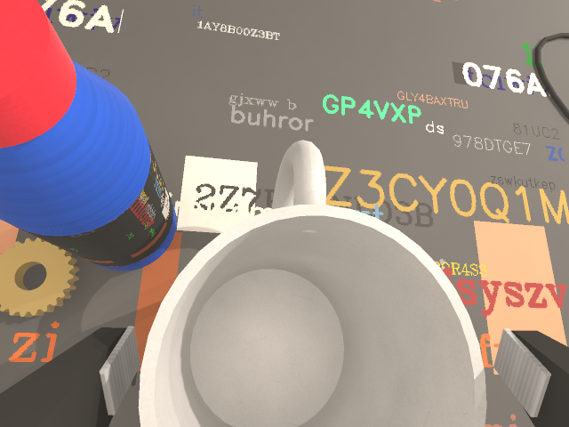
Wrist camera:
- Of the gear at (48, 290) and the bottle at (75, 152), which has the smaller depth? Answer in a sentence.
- Checking the gear at (48, 290) against the bottle at (75, 152), the one with less depth is the bottle.
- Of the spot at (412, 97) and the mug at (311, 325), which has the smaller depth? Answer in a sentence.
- Checking the spot at (412, 97) against the mug at (311, 325), the one with less depth is the mug at (311, 325).
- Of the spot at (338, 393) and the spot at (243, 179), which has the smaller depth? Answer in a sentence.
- Checking the spot at (338, 393) against the spot at (243, 179), the one with less depth is the spot at (338, 393).
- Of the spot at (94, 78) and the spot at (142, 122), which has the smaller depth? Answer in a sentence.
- Checking the spot at (94, 78) against the spot at (142, 122), the one with less depth is the spot at (94, 78).
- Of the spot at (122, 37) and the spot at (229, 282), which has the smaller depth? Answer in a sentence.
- Checking the spot at (122, 37) against the spot at (229, 282), the one with less depth is the spot at (229, 282).
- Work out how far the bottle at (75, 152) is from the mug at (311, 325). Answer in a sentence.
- The bottle at (75, 152) and the mug at (311, 325) sit about 13.1 centimetres from each other.
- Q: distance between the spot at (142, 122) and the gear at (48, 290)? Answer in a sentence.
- Measured in 3D, the distance from the spot at (142, 122) to the gear at (48, 290) is 9.5 centimetres.
